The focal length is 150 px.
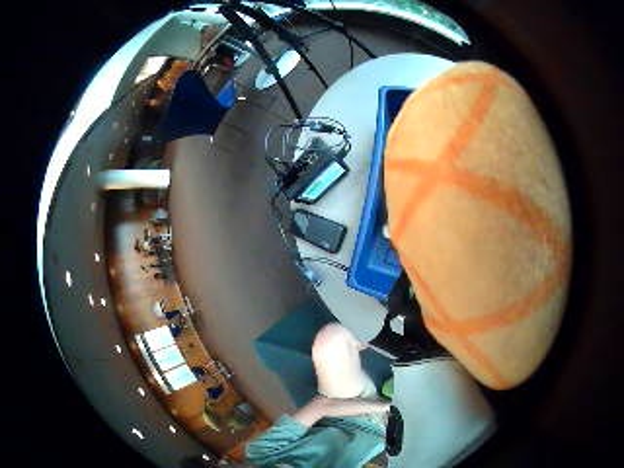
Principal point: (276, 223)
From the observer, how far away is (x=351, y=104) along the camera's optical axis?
1.010 ft

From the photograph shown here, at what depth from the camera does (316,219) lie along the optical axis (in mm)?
387

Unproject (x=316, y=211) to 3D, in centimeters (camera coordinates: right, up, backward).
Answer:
(10.5, 3.4, -39.7)

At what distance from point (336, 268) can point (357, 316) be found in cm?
15.0

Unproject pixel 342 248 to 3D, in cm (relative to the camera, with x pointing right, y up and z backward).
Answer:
(16.2, -6.2, -36.0)

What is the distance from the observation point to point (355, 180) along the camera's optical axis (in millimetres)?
329

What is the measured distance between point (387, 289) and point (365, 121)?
0.389 metres

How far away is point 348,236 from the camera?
34.9 centimetres

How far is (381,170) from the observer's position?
0.228 m

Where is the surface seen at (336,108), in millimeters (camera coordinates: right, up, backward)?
(164, 326, -338)

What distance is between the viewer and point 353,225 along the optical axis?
1.115 ft

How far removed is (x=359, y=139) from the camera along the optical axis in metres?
0.311

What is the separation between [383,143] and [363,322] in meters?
0.424

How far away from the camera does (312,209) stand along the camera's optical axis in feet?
1.325

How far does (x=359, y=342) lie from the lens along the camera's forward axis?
12.40 inches

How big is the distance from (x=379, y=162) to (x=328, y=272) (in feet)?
0.967
